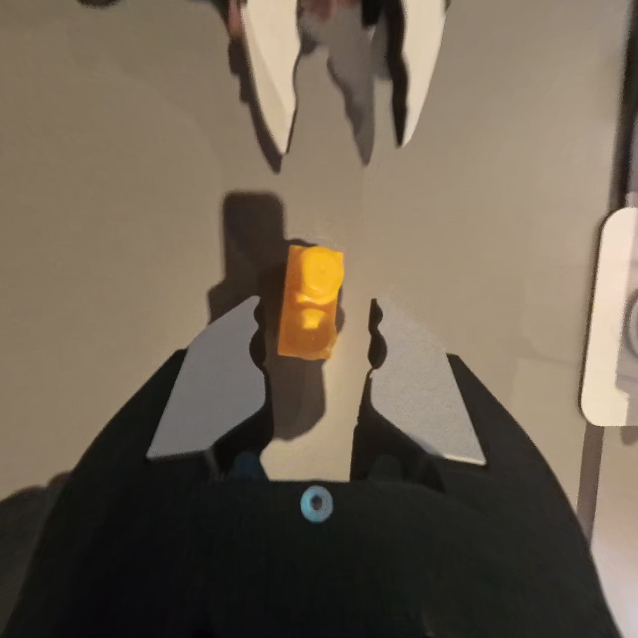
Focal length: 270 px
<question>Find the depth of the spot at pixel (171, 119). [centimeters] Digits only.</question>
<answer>20</answer>
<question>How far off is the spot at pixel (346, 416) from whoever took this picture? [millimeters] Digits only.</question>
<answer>243</answer>
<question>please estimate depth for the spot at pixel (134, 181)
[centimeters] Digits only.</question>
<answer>20</answer>
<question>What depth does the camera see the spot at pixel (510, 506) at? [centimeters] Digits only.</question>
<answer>5</answer>
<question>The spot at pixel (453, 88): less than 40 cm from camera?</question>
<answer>Yes.</answer>
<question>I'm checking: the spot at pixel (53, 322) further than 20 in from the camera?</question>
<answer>No.</answer>
